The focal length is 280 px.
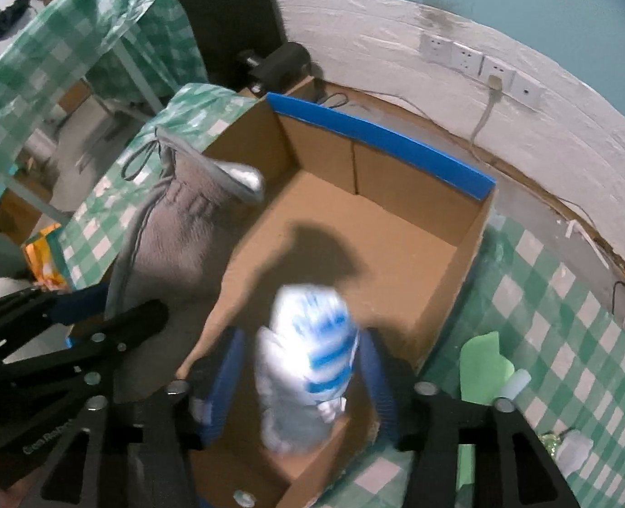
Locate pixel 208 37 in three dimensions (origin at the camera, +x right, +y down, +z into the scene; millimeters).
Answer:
(-288, -624, 586)

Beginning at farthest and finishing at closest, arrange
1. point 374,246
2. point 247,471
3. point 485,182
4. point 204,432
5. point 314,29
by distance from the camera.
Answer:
1. point 314,29
2. point 374,246
3. point 247,471
4. point 485,182
5. point 204,432

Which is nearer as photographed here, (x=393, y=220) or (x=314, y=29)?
(x=393, y=220)

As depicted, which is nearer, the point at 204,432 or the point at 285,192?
the point at 204,432

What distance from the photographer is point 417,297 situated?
0.250 m

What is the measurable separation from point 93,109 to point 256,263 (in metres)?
2.110

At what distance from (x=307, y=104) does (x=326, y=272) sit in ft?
0.534

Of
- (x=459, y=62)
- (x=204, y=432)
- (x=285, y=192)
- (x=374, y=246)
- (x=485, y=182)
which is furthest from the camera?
(x=459, y=62)

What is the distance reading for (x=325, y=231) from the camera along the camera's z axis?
0.976 feet

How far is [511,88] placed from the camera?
47.2cm

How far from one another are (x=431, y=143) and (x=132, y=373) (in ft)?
2.946

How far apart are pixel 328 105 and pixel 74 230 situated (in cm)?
84.6

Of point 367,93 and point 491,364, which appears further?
point 367,93

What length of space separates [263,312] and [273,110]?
21.1cm

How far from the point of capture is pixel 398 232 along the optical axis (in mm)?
281

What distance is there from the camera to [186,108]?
15.89 inches

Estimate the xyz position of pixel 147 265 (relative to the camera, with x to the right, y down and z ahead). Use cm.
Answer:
(-8.5, 0.5, 12.7)

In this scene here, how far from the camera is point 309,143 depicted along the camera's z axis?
286mm

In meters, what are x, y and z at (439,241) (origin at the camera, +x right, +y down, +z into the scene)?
(0.129, -0.013, 0.265)

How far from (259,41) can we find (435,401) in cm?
101.6

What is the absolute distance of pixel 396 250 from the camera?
10.77 inches

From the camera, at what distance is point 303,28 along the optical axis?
71.6cm

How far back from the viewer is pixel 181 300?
0.142 meters
